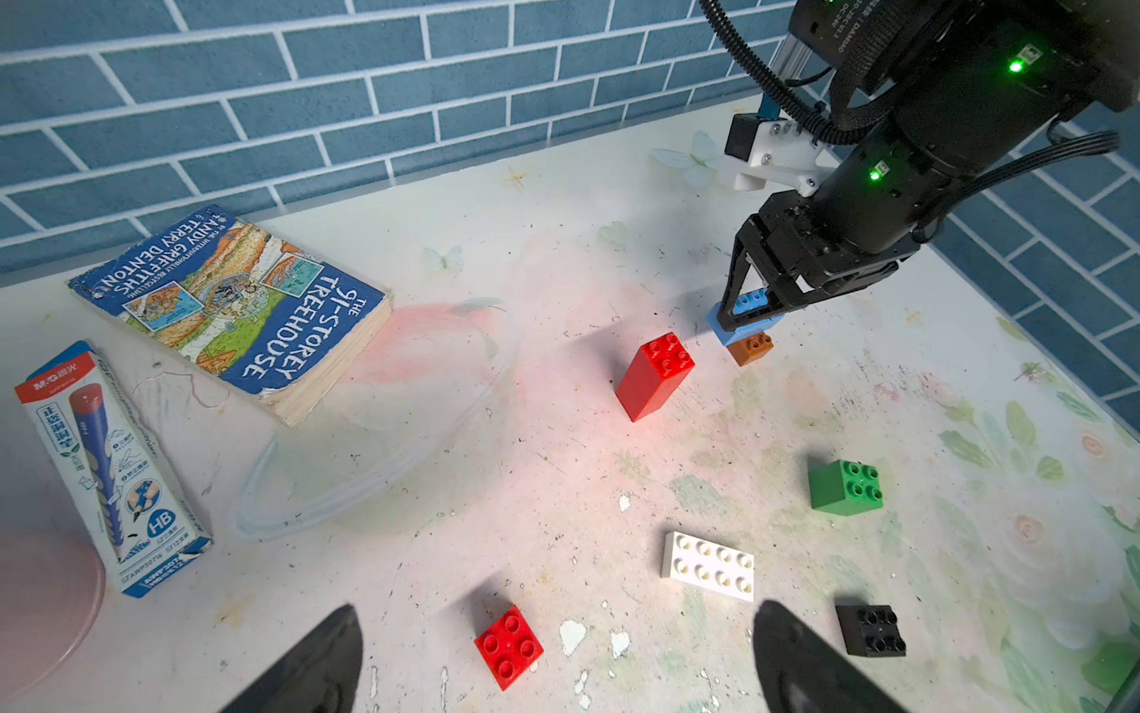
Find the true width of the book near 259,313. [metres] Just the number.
0.130
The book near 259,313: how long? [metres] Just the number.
0.202
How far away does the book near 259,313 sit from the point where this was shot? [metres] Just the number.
0.329
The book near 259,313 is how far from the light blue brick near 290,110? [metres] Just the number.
0.193
